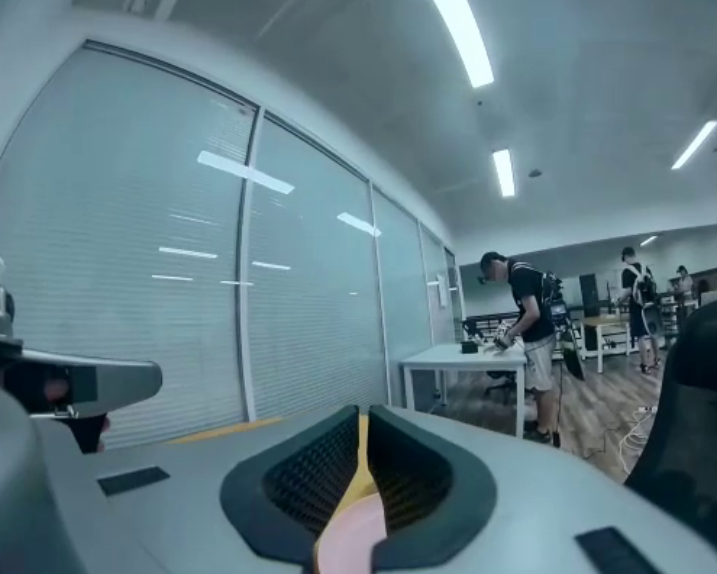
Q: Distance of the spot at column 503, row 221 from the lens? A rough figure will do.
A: Around 3.7 metres
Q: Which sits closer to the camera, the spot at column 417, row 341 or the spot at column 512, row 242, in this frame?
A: The spot at column 417, row 341
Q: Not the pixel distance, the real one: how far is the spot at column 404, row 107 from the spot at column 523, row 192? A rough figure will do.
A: Around 2.9 metres
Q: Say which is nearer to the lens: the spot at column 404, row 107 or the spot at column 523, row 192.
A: The spot at column 404, row 107
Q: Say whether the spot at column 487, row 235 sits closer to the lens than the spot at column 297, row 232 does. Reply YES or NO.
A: NO
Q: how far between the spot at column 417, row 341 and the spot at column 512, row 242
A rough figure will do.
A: Around 3.1 metres
